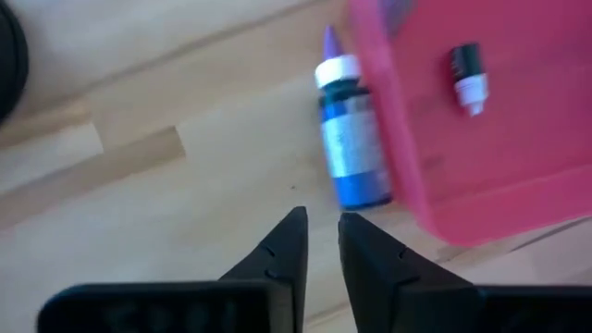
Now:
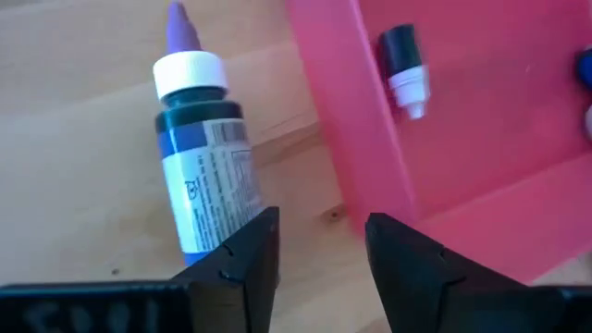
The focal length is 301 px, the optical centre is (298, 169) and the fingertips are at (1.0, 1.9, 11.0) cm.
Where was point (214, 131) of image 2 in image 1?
[351, 105]
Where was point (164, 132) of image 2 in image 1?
[323, 107]
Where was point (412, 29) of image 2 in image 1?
[474, 47]
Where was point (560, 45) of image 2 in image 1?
out of view
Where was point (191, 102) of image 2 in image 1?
[338, 88]
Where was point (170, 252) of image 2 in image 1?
[326, 176]
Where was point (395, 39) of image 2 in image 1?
[460, 54]
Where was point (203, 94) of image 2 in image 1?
[344, 84]
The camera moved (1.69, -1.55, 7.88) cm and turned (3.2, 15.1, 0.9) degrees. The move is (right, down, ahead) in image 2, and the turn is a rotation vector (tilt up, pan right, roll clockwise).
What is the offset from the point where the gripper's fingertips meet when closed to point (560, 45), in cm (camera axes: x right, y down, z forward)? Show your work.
Match in image 1: out of view, so can't triangulate
Depth ≈ 22.9 cm
Right of the camera ≈ 20.2 cm
Down from the camera ≈ -9.6 cm
Offset = (right, down, depth) - fingertips = (20.2, -9.6, 22.9) - (1.0, 1.9, 11.0) = (19.2, -11.5, 11.9) cm
If I closed now, would that point be between the fingertips? no
